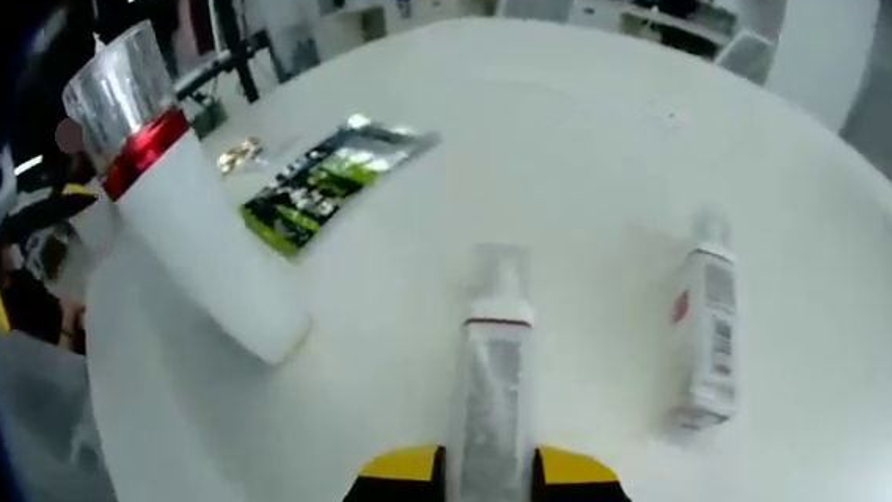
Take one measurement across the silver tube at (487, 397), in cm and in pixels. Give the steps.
Real size: about 2.6 cm
Endpoints: (452, 397), (529, 399)
Apparent size = sqrt((529 - 452)^2 + (399 - 397)^2) = 77 px
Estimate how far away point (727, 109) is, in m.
0.346
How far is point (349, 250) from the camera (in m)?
0.191
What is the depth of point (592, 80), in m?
0.356
